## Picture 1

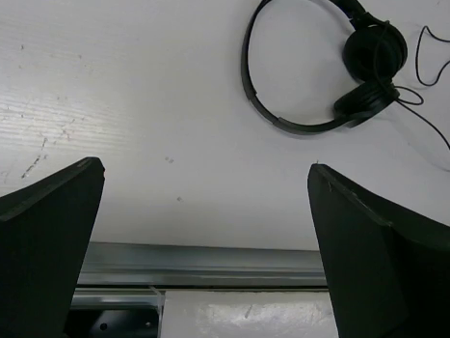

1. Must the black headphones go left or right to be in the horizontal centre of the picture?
Left
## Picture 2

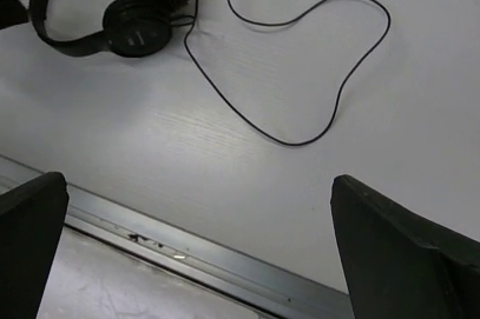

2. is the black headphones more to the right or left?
Left
